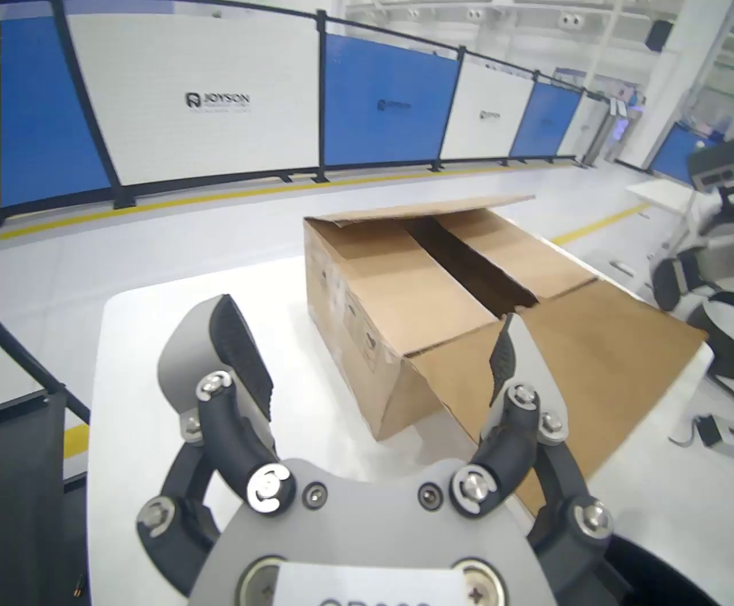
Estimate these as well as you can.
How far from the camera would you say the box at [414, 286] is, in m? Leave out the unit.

0.272

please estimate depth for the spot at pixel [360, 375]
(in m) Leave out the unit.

0.295

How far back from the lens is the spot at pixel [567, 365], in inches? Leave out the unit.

8.5

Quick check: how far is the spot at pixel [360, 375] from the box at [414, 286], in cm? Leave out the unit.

11.1

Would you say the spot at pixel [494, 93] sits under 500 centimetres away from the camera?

Yep

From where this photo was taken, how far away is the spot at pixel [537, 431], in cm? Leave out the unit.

7.8

